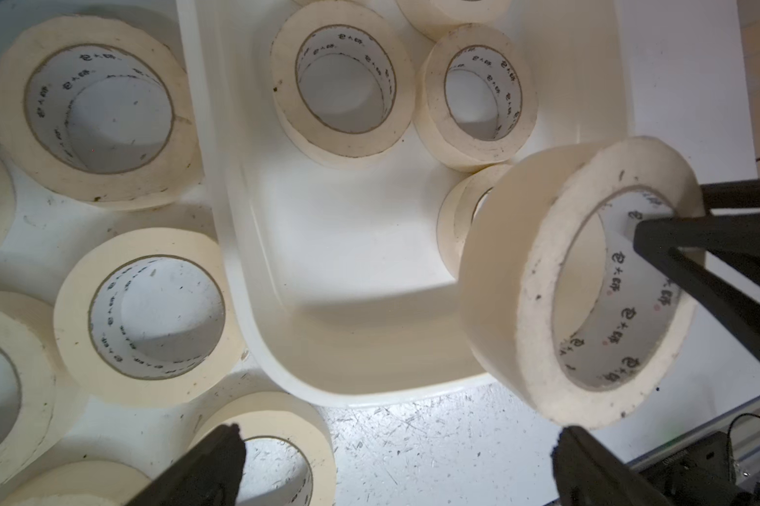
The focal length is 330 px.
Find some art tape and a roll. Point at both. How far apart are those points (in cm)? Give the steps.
Art tape: pixel (149, 336), depth ≈ 25.1 cm
Roll: pixel (90, 104), depth ≈ 24.2 cm
Difference across the image ≈ 16.7 cm
Depth difference = 25.1 - 24.2 = 0.9 cm
Distance = √(difference across the image² + depth difference²) = √(16.7² + 0.9²) = 16.7 cm
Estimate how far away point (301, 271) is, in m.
0.28
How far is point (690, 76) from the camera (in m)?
0.42
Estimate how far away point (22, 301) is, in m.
0.22
